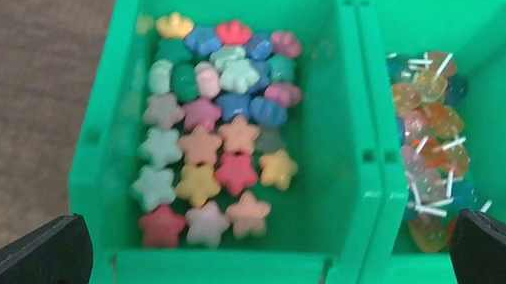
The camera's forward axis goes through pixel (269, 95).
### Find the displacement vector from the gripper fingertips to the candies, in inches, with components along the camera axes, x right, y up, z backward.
(-1.3, 0.1, -4.9)

